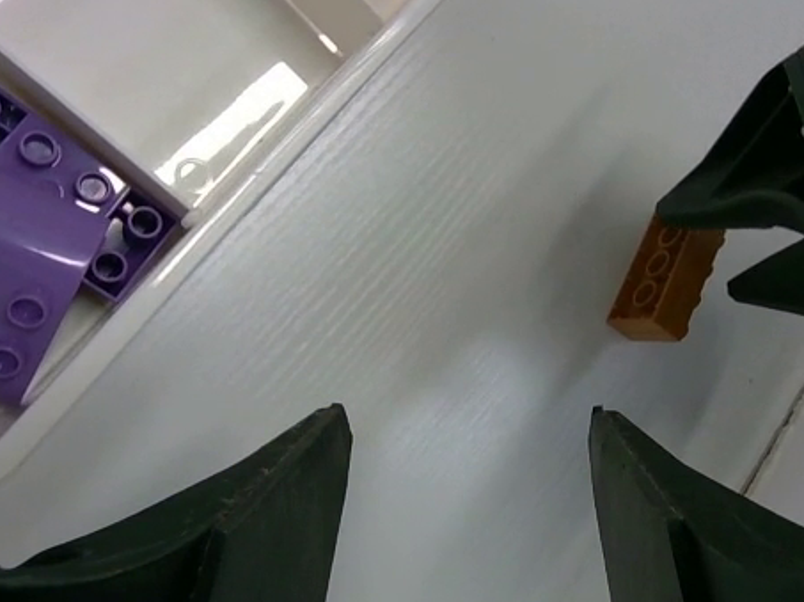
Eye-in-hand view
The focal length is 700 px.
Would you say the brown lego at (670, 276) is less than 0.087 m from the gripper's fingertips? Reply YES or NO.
NO.
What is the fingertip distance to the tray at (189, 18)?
Approximately 17.4 cm.
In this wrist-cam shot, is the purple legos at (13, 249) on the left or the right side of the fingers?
Left.
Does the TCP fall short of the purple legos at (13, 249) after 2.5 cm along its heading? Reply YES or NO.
YES.
